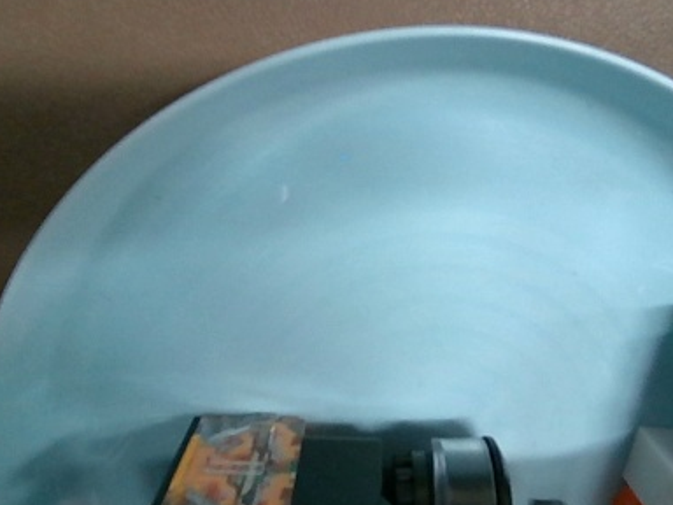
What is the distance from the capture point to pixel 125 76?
134mm

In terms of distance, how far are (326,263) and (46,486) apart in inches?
3.04

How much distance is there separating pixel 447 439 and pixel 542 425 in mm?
22

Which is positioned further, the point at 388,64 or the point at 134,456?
the point at 134,456

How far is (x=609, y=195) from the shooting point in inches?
5.33

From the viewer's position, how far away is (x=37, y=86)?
0.442 ft

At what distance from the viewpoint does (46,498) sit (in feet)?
0.493

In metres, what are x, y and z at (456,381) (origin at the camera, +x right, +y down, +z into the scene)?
(0.027, 0.029, 0.150)

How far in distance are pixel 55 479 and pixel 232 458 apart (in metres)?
0.042

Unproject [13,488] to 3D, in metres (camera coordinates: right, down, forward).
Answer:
(-0.066, 0.048, 0.144)

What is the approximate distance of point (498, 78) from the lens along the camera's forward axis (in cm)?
12.6

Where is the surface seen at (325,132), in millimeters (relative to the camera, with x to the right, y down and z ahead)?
(-2, -23, 133)

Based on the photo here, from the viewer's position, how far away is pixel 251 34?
0.428ft

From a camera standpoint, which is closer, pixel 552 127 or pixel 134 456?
pixel 552 127

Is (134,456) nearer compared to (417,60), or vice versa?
(417,60)

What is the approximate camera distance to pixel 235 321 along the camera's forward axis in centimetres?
14.6

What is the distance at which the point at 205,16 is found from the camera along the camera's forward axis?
13.0 cm

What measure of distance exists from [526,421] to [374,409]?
36mm

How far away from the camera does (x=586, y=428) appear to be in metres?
0.153
